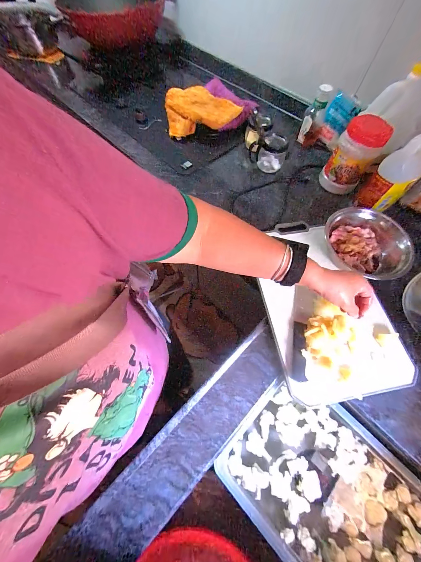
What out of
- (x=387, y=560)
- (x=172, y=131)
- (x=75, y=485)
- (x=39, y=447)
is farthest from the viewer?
(x=172, y=131)

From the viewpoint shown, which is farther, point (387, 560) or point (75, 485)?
point (387, 560)

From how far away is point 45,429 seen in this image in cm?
17.2

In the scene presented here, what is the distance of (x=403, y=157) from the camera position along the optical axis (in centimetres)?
43.0

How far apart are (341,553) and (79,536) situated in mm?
406

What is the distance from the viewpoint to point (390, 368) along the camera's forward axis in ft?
1.416

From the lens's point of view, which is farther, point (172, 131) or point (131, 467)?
point (172, 131)

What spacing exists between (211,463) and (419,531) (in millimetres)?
351

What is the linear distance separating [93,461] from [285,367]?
334 millimetres

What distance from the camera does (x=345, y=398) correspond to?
0.418 meters

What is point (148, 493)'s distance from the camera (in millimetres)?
376

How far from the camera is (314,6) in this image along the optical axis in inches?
17.59

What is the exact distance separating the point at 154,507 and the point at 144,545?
4.0 centimetres

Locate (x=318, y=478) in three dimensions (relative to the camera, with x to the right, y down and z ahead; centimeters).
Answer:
(19.5, 35.1, 41.7)

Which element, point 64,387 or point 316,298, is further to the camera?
point 316,298

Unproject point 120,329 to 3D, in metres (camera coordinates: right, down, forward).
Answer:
(-0.095, 0.050, 0.242)

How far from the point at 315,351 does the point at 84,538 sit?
1.524ft

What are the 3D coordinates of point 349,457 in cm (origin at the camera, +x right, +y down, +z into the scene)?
(25.6, 32.0, 42.5)

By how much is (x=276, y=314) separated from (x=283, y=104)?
0.768 m

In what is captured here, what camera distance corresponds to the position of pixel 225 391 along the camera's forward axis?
1.424 ft

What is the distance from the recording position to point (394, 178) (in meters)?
0.465

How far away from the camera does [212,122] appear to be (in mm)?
670

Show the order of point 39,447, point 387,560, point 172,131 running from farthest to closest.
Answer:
point 172,131, point 387,560, point 39,447
